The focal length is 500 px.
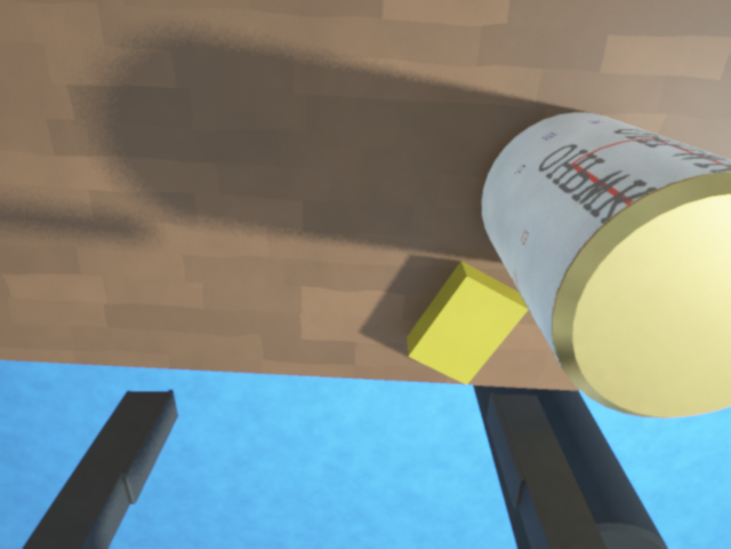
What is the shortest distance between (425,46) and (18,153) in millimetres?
187

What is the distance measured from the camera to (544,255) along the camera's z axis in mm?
144

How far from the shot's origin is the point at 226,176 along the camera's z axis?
227 mm

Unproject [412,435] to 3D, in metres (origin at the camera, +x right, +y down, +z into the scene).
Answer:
(0.134, 0.452, 1.397)

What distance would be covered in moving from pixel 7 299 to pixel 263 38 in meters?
0.19

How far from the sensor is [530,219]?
0.16m

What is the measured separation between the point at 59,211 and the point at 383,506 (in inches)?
58.96

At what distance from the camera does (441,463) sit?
144.1cm

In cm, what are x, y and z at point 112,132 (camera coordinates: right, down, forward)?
(-11.2, -6.3, 22.0)

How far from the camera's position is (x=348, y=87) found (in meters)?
0.21

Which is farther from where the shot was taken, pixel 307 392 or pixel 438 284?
pixel 307 392

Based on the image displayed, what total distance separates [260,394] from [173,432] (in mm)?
301

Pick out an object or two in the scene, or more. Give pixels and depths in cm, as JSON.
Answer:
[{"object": "can", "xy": [620, 260], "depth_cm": 12.2}, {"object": "block", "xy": [465, 324], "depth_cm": 23.8}]

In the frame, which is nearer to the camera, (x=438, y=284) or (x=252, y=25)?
(x=252, y=25)

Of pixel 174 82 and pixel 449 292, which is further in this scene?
pixel 449 292

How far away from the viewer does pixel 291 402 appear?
1.36 meters

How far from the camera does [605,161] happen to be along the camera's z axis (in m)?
0.14

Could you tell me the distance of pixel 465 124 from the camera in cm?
21.5
